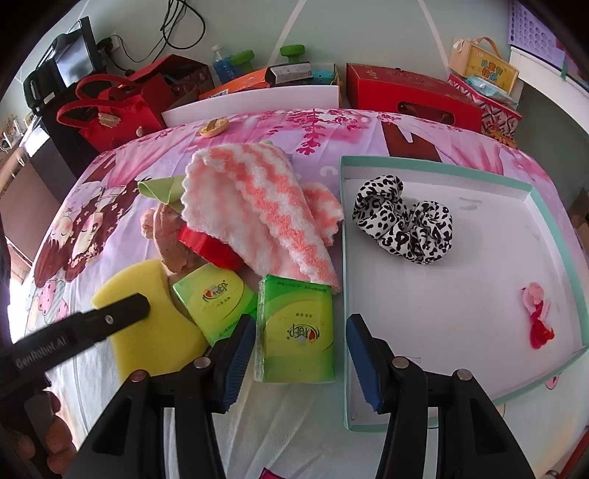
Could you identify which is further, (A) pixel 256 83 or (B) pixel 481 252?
(A) pixel 256 83

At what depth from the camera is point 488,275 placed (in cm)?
15.7

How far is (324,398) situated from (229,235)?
0.126m

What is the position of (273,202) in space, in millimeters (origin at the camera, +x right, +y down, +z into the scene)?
(-17, -40, 150)

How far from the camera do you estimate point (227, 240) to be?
0.146m

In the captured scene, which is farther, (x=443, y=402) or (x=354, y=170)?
(x=354, y=170)

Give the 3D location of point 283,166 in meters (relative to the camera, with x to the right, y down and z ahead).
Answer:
(-0.011, -0.069, 0.157)

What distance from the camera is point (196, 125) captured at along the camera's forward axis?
0.366 meters

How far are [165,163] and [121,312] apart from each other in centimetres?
28.0

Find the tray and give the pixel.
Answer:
(542, 208)

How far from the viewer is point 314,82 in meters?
0.456

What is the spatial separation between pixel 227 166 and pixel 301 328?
11.8 centimetres

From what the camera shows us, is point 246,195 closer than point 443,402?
No

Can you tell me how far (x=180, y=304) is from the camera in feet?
0.509

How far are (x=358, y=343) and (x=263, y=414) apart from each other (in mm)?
90

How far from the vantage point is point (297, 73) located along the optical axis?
384mm

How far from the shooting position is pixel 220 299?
0.490ft

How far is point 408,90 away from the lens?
0.348 m

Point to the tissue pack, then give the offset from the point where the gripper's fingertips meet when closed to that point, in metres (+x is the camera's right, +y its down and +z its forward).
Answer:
(296, 328), offset (-0.002, -0.001, -0.014)
